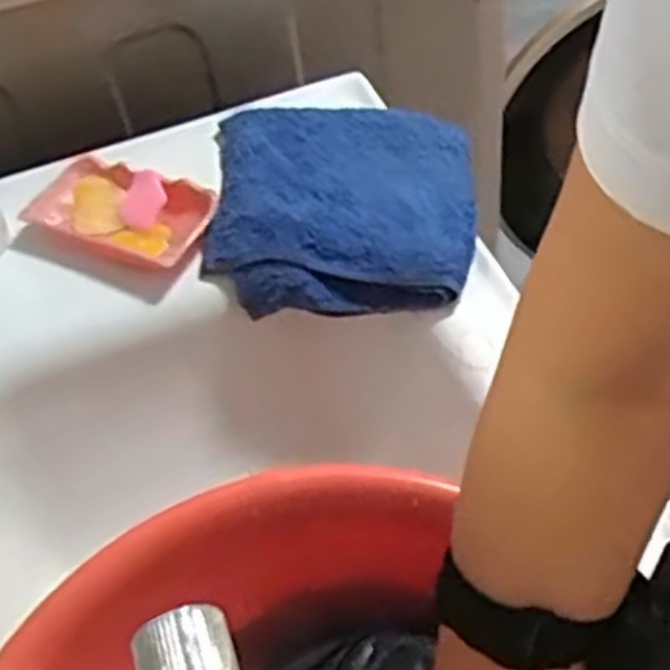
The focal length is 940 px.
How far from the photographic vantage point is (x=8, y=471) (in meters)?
0.649

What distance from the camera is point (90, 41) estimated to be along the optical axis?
0.756 metres

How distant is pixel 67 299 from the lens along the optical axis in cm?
66.2

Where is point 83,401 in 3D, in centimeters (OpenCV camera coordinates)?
(-16.7, 4.3, 65.7)

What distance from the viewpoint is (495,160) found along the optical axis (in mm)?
1031

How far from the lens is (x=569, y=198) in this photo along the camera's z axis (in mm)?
312

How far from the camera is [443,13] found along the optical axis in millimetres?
879

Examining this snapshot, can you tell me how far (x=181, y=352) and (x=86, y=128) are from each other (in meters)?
0.260

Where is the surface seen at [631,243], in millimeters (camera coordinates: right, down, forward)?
(94, -29, 289)

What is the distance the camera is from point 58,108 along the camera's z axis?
0.787 meters

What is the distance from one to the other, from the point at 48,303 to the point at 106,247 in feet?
0.175

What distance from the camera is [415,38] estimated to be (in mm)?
890

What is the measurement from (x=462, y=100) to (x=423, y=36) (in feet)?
0.308

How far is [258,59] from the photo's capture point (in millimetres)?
844

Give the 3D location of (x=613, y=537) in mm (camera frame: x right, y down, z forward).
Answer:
(102, 73, 337)

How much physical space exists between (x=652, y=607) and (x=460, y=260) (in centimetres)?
29.1

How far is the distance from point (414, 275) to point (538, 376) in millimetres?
310

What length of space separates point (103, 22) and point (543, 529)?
0.581m
